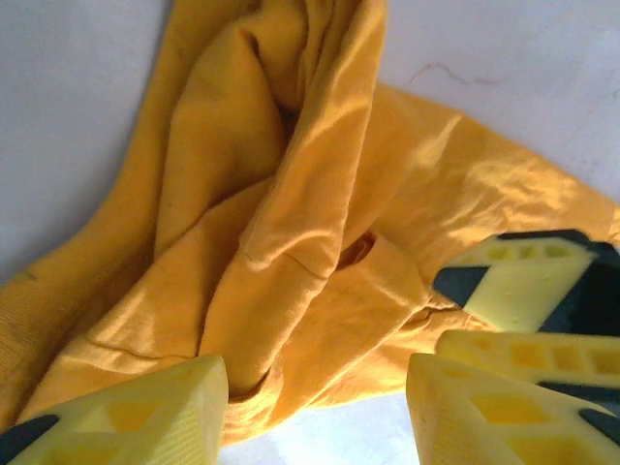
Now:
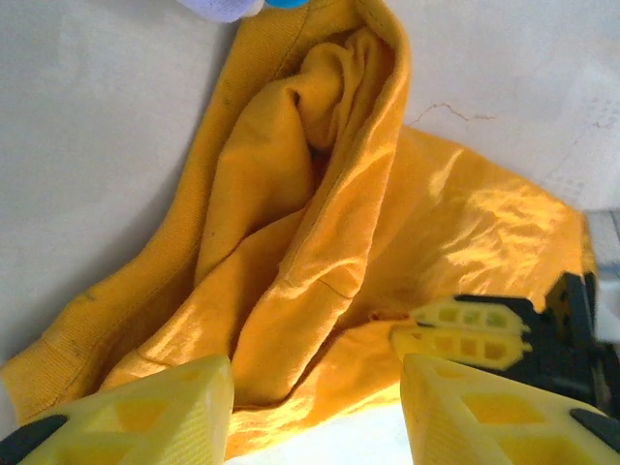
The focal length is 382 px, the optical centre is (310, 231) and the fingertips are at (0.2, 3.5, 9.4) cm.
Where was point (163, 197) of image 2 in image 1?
[112, 163]
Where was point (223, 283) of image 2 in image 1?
[184, 260]
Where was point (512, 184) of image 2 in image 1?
[518, 157]
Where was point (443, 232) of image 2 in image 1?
[440, 207]
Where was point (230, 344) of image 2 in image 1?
[196, 328]
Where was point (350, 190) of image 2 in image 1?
[316, 149]
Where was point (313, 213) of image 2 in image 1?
[277, 178]
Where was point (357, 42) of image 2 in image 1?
out of view
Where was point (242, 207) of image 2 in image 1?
[202, 175]
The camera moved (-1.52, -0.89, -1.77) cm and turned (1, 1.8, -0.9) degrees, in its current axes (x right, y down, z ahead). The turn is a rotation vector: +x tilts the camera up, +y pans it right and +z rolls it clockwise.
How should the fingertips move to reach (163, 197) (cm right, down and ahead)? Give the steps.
Match in image 1: (112, 163)
Lens distortion: small
With the camera's turn undone = (112, 163) rotated by (-1, -1.8, 0.9) degrees = (98, 166)
Parallax in x = 98 - 163 = -65 px
Pixels from centre = 98 - 310 = -212 px
Depth = (focal length · move right - pixels from centre · move ahead) / parallax = (382 · (-1.52) - (-212) · (-1.77)) / (-65) = (-580.64 - 375.24) / (-65) = -955.88 / (-65) = 14.7 cm
Right of the camera = (x - centre x) · depth / focal length = (163 - 310) · 14.7 / 382 = -5.7 cm
Down from the camera = (y - centre y) · depth / focal length = (197 - 231) · 14.7 / 382 = -1.3 cm
Offset = (right, down, depth) - fingertips = (-5.7, -1.3, 14.7) - (0.2, 3.5, 9.4) = (-5.9, -4.8, 5.3) cm
Between the fingers? no
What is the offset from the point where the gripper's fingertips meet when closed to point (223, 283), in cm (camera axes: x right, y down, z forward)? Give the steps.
Match in image 1: (184, 260)
Lens distortion: small
With the camera's turn undone = (184, 260) rotated by (-1, -1.8, 0.9) degrees = (170, 265)
Parallax in x = 170 - 223 = -53 px
Pixels from centre = 170 - 310 = -140 px
Depth = (focal length · move right - pixels from centre · move ahead) / parallax = (382 · (-1.52) - (-140) · (-1.77)) / (-53) = (-580.64 - 247.8) / (-53) = -828.44 / (-53) = 15.6 cm
Right of the camera = (x - centre x) · depth / focal length = (223 - 310) · 15.6 / 382 = -3.6 cm
Down from the camera = (y - centre y) · depth / focal length = (283 - 231) · 15.6 / 382 = 2.1 cm
Offset = (right, down, depth) - fingertips = (-3.6, 2.1, 15.6) - (0.2, 3.5, 9.4) = (-3.8, -1.4, 6.2) cm
Between the fingers? no
